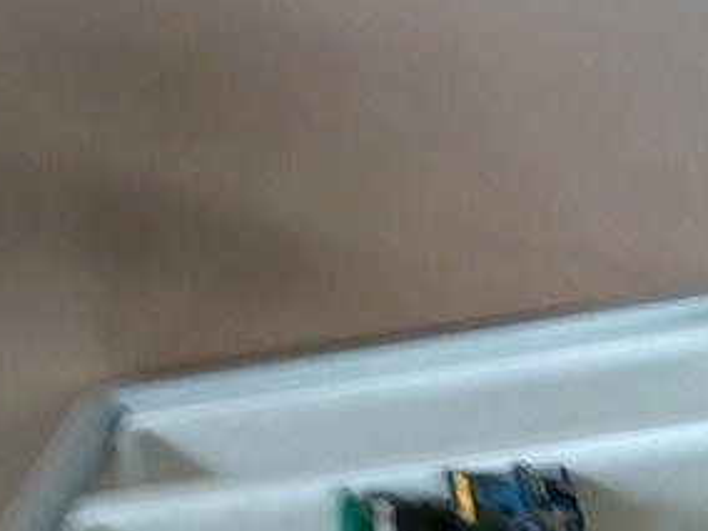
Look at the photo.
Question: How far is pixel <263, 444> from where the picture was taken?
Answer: 38.9cm

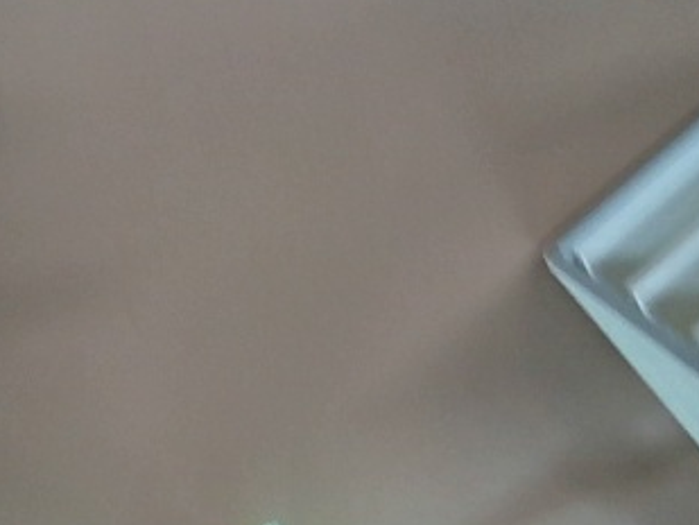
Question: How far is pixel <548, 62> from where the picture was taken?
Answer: 59.8cm

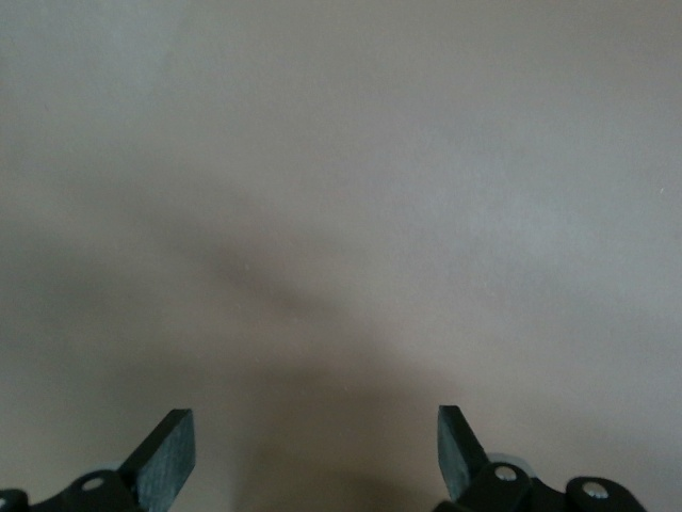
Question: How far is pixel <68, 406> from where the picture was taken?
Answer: 39.0cm

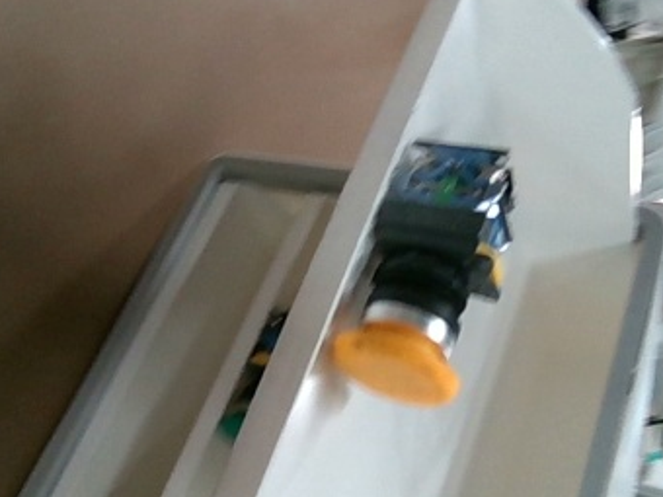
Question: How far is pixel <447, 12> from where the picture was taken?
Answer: 26.2cm

